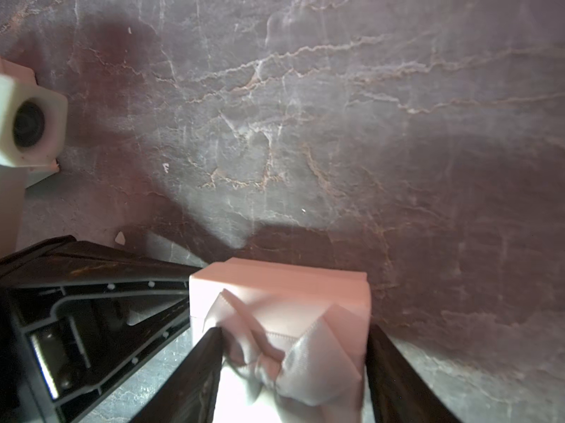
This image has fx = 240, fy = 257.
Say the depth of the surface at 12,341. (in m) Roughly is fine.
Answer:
0.09m
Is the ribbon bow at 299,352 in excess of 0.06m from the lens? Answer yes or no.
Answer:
Yes
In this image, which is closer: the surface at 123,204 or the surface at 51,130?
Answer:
The surface at 51,130
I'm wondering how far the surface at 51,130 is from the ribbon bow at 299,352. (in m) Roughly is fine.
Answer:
0.14m
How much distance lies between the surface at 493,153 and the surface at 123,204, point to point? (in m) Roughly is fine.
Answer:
0.20m
